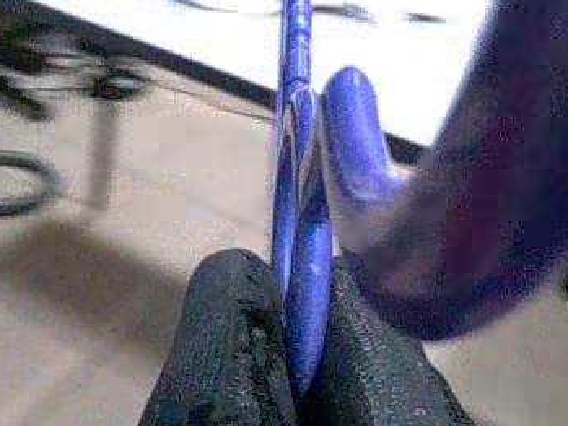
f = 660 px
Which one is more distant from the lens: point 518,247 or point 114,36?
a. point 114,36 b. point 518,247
a. point 114,36

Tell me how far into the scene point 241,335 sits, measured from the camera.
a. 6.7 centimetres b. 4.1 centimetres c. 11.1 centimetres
a. 6.7 centimetres

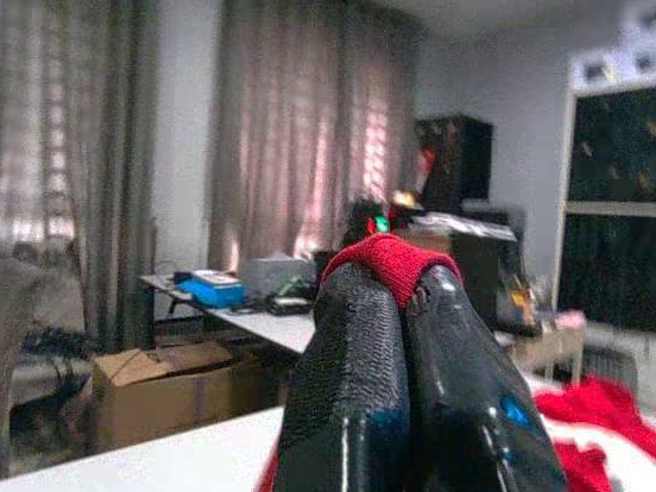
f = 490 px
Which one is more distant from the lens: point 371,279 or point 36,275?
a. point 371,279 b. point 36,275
b. point 36,275

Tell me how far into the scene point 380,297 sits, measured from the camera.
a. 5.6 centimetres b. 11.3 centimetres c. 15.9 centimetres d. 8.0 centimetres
d. 8.0 centimetres

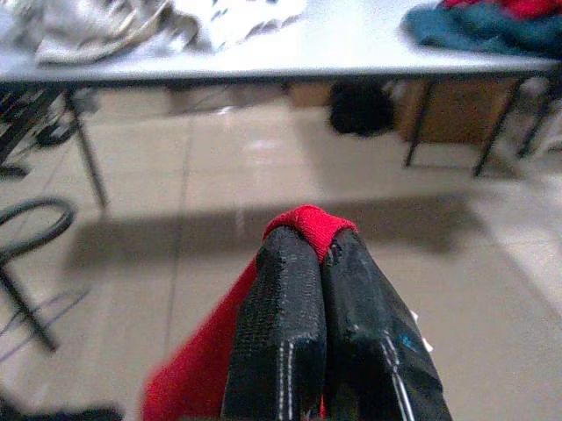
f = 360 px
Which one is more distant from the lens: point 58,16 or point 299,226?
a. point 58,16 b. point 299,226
a. point 58,16

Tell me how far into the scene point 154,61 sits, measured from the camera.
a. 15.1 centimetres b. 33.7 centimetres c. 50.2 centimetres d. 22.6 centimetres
c. 50.2 centimetres

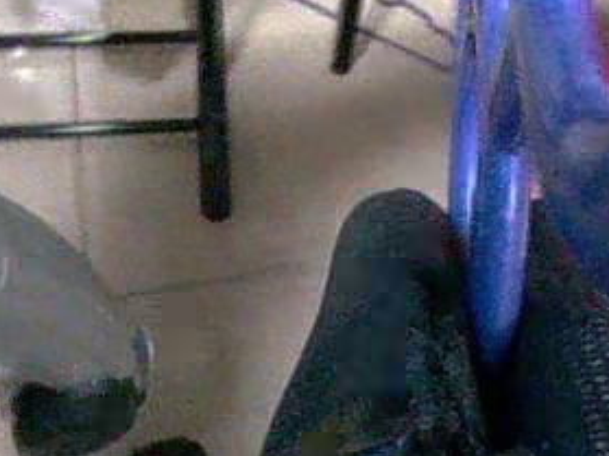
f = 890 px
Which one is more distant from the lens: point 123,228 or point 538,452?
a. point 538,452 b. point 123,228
b. point 123,228

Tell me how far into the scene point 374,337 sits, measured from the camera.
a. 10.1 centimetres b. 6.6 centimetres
b. 6.6 centimetres

